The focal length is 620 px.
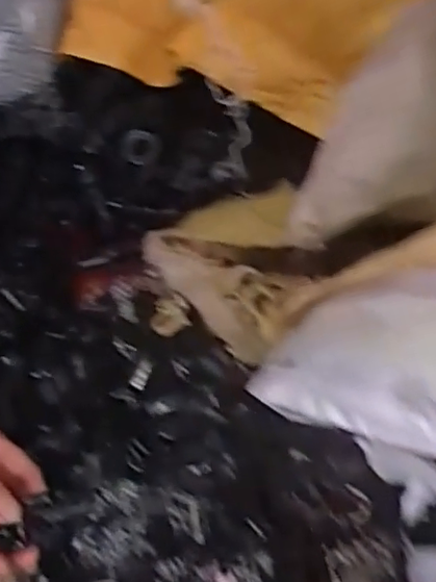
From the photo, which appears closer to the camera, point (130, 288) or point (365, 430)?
point (365, 430)

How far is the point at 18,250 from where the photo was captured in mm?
456

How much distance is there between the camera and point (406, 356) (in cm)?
37.8

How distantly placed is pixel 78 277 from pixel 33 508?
0.19 meters

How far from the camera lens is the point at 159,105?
51.7cm

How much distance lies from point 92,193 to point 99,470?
207 millimetres

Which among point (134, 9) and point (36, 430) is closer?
point (36, 430)

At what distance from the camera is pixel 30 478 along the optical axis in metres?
0.36

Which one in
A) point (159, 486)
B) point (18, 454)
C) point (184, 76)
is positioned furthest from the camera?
point (184, 76)

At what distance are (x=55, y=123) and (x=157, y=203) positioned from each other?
10.8cm

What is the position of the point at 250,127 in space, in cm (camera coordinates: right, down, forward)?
(2.5, -13.2, 49.5)

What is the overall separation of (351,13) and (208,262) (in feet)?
0.71

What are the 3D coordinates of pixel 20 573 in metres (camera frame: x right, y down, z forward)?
(-0.123, 0.174, 0.382)

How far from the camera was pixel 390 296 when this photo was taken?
0.42 metres

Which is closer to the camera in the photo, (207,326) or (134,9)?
(207,326)

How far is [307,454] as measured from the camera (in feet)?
1.42

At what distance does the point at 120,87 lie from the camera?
51.7cm

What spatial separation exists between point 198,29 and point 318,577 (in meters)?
0.39

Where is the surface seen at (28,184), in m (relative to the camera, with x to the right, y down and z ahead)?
(-0.148, -0.083, 0.463)

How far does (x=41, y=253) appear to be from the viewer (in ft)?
1.52

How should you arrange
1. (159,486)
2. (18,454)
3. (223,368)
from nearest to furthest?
(18,454)
(159,486)
(223,368)

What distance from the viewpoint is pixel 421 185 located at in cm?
40.7

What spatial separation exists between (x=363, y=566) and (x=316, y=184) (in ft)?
0.80
